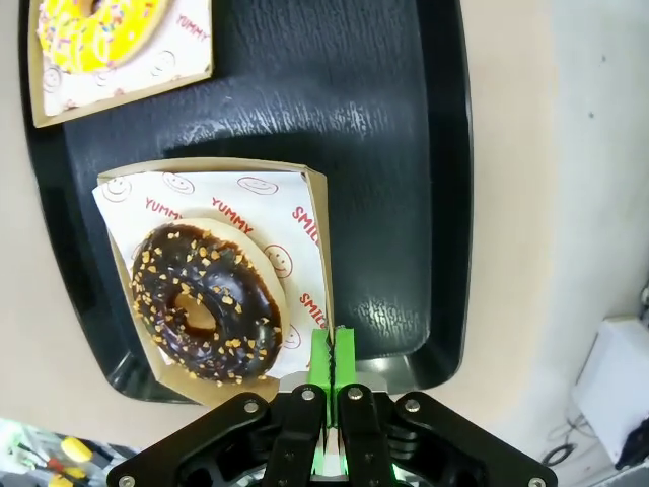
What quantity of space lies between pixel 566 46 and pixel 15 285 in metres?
1.474

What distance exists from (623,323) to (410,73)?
5.781ft

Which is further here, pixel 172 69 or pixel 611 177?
pixel 611 177

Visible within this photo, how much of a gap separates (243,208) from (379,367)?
0.175 metres

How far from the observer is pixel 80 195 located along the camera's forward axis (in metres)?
0.225

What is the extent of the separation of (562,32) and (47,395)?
5.068 ft

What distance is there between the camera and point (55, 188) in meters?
0.210

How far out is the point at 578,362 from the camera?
1.424 metres

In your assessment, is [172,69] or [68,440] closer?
[172,69]

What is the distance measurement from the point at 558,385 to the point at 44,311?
1948mm

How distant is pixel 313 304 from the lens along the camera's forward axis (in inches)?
7.13

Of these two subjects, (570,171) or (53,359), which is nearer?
(53,359)

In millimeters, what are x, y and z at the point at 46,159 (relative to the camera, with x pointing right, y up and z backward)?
(-198, 65, -200)

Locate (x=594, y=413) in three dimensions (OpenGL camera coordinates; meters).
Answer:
(1.265, -0.759, -1.278)

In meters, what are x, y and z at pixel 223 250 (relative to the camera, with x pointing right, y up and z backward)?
(-0.046, 0.001, -0.160)

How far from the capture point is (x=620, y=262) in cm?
122.5

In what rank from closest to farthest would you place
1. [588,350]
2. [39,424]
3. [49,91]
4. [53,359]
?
[49,91] < [53,359] < [39,424] < [588,350]

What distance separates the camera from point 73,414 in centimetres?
32.4

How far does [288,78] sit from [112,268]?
18.7 cm

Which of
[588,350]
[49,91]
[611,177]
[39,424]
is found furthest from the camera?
[588,350]

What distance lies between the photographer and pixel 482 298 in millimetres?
261

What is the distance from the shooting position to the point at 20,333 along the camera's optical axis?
282 millimetres

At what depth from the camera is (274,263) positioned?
0.173 metres
